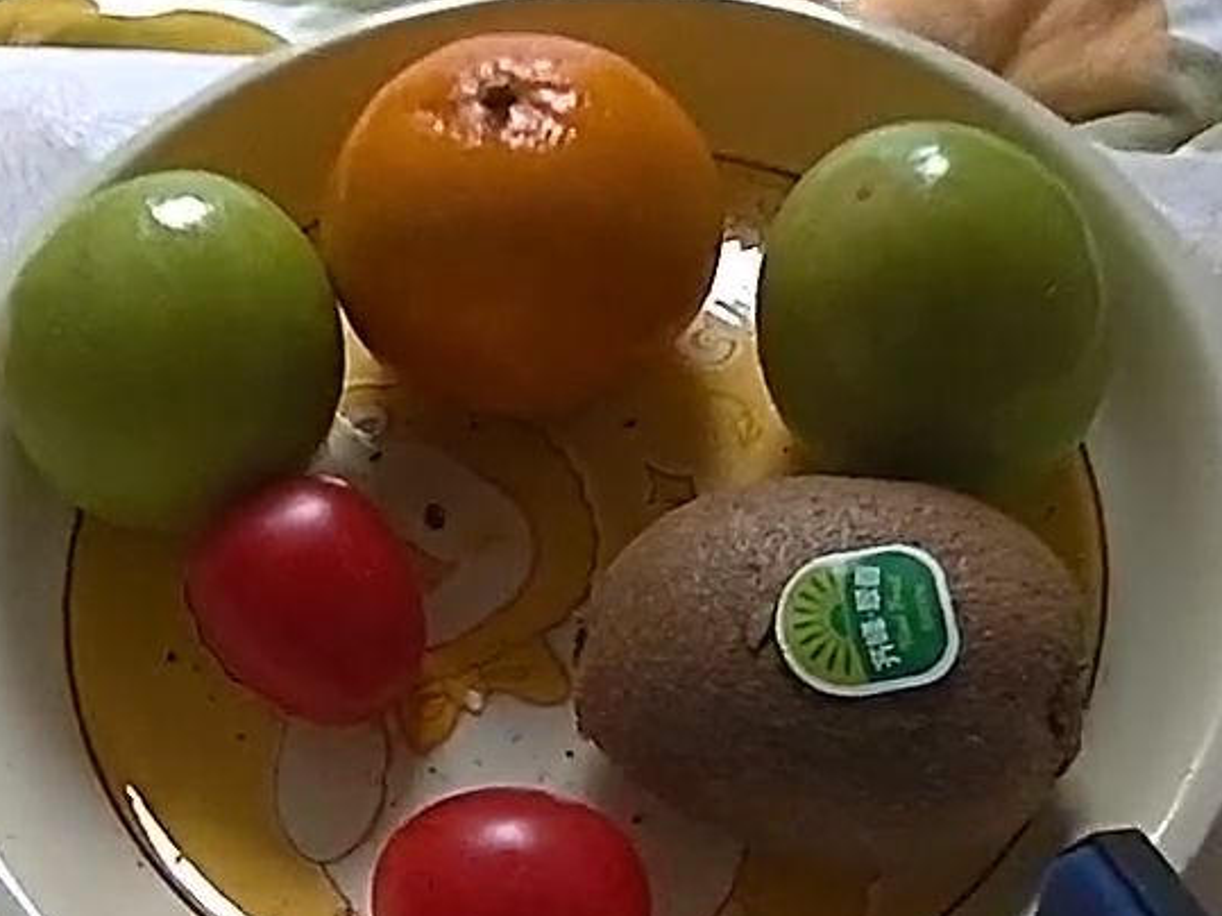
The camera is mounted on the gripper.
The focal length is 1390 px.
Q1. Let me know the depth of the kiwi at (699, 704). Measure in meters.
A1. ~0.160 m.

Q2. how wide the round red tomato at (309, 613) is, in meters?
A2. ~0.031 m.

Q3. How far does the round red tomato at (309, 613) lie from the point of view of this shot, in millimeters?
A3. ~186 mm.

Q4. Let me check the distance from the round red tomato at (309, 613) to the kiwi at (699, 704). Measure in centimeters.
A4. ~5.6 cm.

